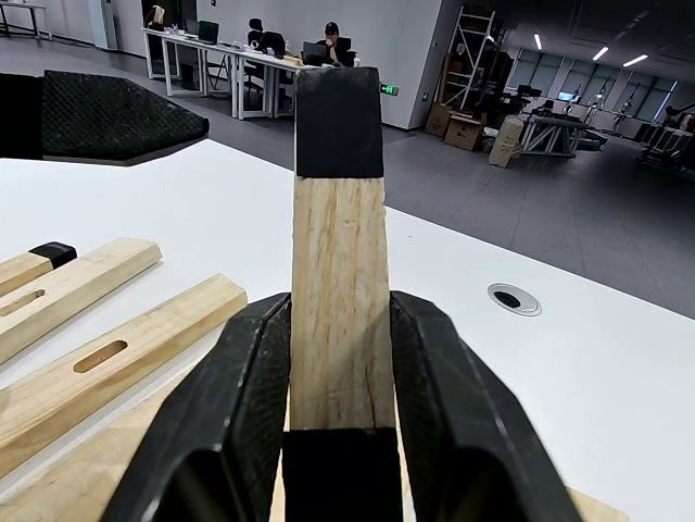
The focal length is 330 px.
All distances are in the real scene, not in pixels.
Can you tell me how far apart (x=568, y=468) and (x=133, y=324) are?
298 mm

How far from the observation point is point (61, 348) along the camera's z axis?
0.747 ft

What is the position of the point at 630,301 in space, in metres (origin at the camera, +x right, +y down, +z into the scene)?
(0.334, 0.022, 0.383)

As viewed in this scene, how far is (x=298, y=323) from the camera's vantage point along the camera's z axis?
0.285ft

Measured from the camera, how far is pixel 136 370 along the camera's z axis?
0.205 metres

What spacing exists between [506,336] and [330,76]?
0.281 meters

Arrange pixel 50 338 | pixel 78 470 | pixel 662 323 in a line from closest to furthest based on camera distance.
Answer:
pixel 78 470 → pixel 50 338 → pixel 662 323

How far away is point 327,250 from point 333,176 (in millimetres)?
23

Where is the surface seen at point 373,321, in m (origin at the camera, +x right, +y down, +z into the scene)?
(0.008, 0.010, 0.086)

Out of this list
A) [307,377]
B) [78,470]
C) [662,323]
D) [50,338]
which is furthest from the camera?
[662,323]

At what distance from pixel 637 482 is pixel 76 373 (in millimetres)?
348

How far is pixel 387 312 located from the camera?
8.7cm

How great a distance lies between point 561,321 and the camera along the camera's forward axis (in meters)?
0.336

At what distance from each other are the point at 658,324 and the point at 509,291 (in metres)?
0.158

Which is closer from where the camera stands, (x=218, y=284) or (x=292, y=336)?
(x=292, y=336)

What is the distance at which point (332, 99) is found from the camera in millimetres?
99

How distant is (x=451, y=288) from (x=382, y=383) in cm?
29.7

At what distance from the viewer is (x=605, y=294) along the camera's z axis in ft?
1.280

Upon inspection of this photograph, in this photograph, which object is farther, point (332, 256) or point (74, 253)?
point (74, 253)

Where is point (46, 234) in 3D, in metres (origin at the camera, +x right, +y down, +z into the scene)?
(-0.304, -0.049, 0.337)

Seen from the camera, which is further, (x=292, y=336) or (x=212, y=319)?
(x=212, y=319)

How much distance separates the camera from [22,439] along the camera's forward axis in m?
0.160

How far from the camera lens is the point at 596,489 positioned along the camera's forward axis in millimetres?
198
